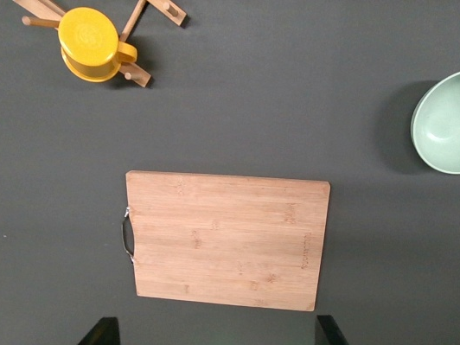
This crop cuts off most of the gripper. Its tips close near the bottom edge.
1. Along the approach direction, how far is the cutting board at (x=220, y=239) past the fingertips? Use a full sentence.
In the gripper's forward direction, the gap from the tips to the cutting board at (x=220, y=239) measures 40.7 cm.
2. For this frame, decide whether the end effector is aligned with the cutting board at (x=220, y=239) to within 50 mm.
yep
